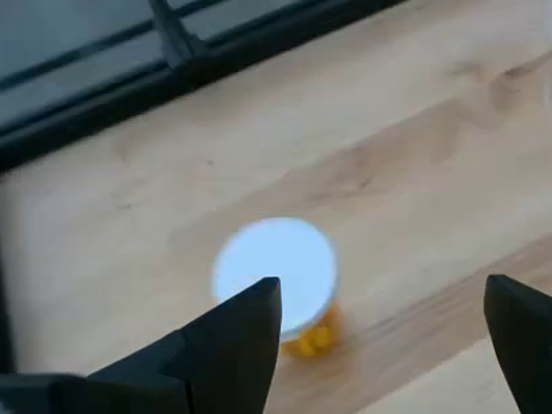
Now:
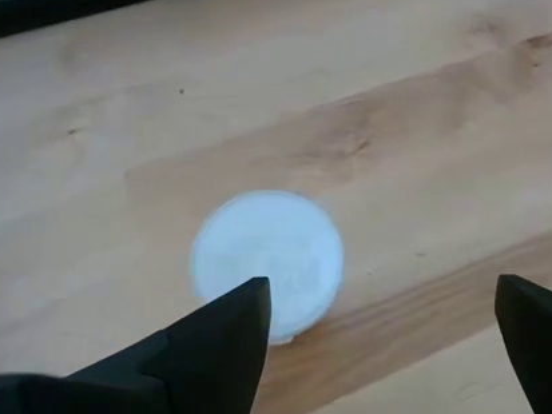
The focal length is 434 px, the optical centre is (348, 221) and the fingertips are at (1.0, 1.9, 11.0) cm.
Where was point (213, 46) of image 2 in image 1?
[234, 123]
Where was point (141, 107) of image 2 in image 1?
[177, 180]
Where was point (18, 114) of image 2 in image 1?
[82, 200]
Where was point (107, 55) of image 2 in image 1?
[150, 144]
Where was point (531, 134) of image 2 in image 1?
[519, 151]
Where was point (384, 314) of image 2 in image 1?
[397, 327]
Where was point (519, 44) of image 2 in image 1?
[497, 77]
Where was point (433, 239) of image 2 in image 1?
[436, 255]
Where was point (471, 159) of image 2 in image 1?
[464, 181]
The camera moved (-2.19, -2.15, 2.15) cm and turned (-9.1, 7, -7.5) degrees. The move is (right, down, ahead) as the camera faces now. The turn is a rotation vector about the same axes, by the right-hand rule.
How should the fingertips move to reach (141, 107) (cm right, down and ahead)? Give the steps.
Match in image 1: (177, 180)
Lens distortion: small
With the camera's turn undone = (177, 180) rotated by (9.1, -7, 7.5) degrees = (118, 76)
Disparity in y = 76 - 107 = -31 px
Pixels from centre = 76 - 221 = -145 px
Depth = (focal length * move down - pixels from centre * move ahead) / disparity = (434 * (-2.15) - (-145) * 2.15) / (-31) = (-933.1 - (-311.75)) / (-31) = -621.35 / (-31) = 20.0 cm
Right of the camera = (x - centre x) * depth / focal length = (141 - 348) * 20.0 / 434 = -9.5 cm
Down from the camera = (y - centre y) * depth / focal length = (107 - 221) * 20.0 / 434 = -5.3 cm
From the fingertips = (right, down, depth) - fingertips = (-9.5, -5.3, 20.0) - (1.0, 1.9, 11.0) = (-10.5, -7.2, 9.0) cm
Between the fingers? no
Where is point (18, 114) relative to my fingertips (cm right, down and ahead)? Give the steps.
Match in image 1: (82, 200)
Lens distortion: small
With the camera's turn undone = (82, 200) rotated by (9.1, -7, 7.5) degrees = (4, 82)
Disparity in y = 82 - 114 = -32 px
Pixels from centre = 82 - 221 = -139 px
Depth = (focal length * move down - pixels from centre * move ahead) / disparity = (434 * (-2.15) - (-139) * 2.15) / (-32) = (-933.1 - (-298.85)) / (-32) = -634.25 / (-32) = 19.8 cm
Right of the camera ≈ -15.3 cm
Down from the camera ≈ -5.0 cm
From the fingertips = (right, down, depth) - fingertips = (-15.3, -5.0, 19.8) - (1.0, 1.9, 11.0) = (-16.3, -6.9, 8.8) cm
Between the fingers? no
